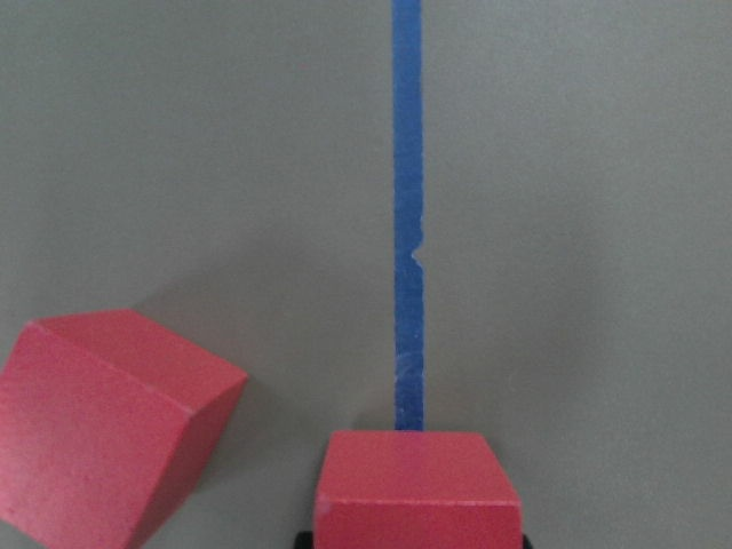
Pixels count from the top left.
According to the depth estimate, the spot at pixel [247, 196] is 183 millimeters from the camera.
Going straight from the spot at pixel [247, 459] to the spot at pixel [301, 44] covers 145 millimeters.
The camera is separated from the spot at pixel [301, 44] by 181 millimeters.
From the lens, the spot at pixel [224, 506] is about 184 millimeters away.
